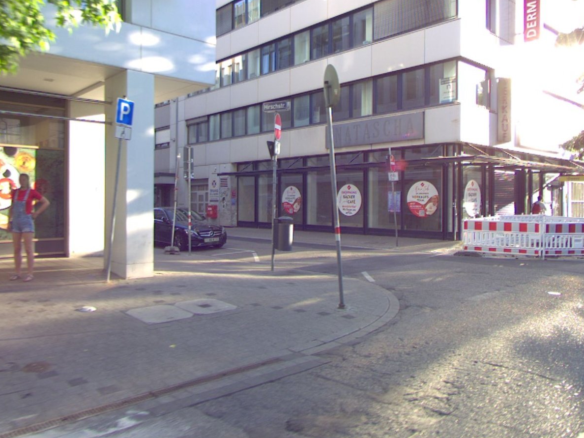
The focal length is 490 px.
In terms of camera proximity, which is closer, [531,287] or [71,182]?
[531,287]

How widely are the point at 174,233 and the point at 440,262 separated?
8.71m

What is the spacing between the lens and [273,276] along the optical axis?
9.91 meters

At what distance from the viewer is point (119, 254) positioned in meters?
9.11

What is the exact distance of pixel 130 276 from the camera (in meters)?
8.95

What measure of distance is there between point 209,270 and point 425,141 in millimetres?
12520

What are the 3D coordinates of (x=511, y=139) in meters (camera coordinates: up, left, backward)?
(3.19, -9.05, -21.10)

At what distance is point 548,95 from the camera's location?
80.1 ft

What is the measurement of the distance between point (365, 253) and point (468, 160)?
7.03 meters

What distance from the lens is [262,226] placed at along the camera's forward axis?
26869mm

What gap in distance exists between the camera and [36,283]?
26.2ft

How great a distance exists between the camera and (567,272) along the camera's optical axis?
1095 cm

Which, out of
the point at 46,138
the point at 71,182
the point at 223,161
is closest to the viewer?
the point at 71,182

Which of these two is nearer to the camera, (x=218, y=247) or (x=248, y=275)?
(x=248, y=275)

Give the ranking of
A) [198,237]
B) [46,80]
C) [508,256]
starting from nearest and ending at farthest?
1. [46,80]
2. [508,256]
3. [198,237]

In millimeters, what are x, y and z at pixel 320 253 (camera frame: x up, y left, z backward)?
(-991, -827, -14688)

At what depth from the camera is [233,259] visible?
1336 centimetres

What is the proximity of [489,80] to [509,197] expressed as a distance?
17.0 feet

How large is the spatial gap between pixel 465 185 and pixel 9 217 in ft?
52.7

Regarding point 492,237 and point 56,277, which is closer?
point 56,277

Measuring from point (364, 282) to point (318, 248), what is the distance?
21.1 feet

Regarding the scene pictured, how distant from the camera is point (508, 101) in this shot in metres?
20.3

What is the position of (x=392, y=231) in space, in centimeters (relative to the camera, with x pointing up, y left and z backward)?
(-51, -416, -2101)
